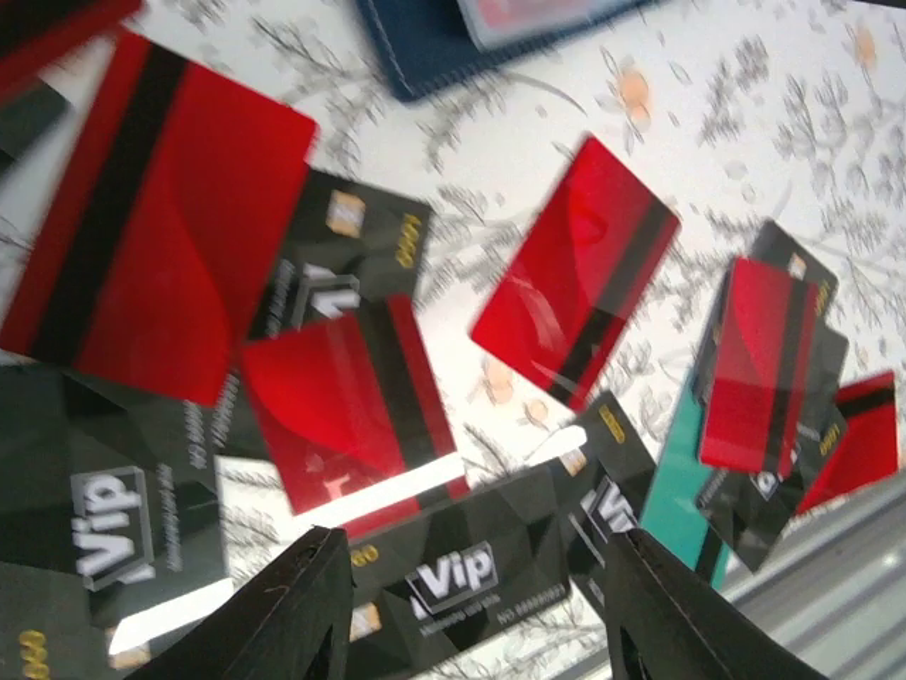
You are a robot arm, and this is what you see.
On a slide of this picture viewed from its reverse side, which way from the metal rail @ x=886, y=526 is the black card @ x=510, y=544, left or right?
Right.

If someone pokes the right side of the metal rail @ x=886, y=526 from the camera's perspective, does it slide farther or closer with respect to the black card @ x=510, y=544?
Closer.

